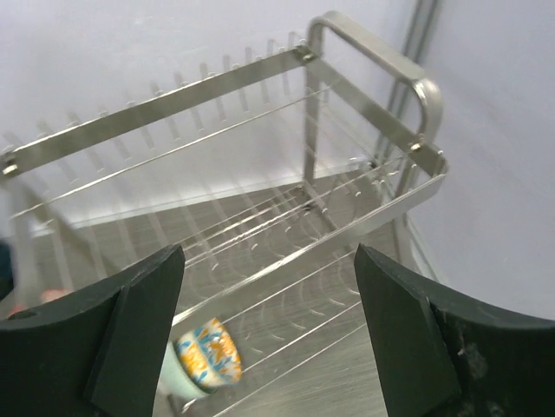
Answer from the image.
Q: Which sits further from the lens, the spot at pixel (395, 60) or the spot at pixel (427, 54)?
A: The spot at pixel (427, 54).
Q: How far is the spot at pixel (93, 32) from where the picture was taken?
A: 466 millimeters.
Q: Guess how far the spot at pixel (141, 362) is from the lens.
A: 105 millimeters.
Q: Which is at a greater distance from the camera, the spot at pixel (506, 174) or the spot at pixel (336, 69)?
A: The spot at pixel (336, 69).
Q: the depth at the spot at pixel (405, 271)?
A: 108 millimeters.
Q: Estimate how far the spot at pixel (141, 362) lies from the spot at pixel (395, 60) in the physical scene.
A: 338 millimeters.
